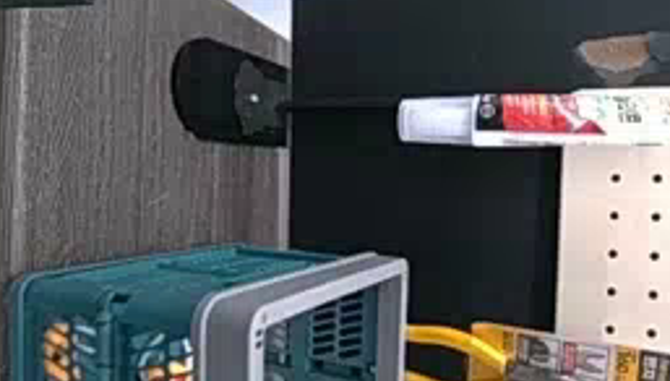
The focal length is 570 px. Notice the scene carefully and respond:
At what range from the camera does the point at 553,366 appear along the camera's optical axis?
364mm

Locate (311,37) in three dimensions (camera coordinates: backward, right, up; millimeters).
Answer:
(-554, -22, 147)

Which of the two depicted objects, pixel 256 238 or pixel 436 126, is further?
pixel 256 238

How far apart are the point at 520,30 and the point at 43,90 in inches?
14.25

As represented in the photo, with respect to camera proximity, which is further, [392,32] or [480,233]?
[392,32]

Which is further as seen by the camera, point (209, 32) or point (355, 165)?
point (355, 165)

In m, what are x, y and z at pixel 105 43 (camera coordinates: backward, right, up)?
(-0.367, -0.143, 0.092)

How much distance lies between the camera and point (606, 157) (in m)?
0.426

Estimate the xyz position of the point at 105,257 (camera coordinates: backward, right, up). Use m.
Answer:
(-0.367, -0.146, -0.043)

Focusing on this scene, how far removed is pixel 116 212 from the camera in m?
0.374

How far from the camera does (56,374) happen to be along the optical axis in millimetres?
287

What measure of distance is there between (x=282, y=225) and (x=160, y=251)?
7.36 inches

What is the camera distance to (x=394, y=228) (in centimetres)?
50.3

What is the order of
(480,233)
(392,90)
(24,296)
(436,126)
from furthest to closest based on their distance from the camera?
1. (392,90)
2. (480,233)
3. (436,126)
4. (24,296)

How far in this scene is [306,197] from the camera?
541 mm

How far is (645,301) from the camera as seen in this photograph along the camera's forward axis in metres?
0.404

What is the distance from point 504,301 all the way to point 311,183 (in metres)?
0.206

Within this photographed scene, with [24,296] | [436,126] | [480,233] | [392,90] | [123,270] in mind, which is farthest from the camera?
[392,90]

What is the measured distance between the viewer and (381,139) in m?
0.514

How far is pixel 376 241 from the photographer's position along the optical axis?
50.9 cm

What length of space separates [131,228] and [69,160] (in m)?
0.067

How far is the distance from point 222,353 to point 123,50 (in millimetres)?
239

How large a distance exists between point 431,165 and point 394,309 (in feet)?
0.537
